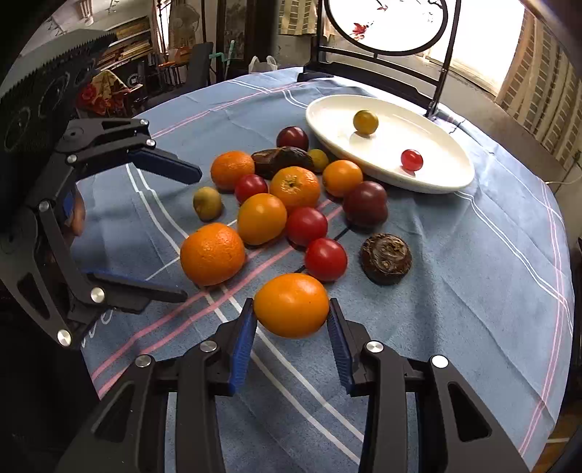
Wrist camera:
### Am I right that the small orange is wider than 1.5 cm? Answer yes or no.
yes

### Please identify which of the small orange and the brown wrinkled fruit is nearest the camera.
the small orange

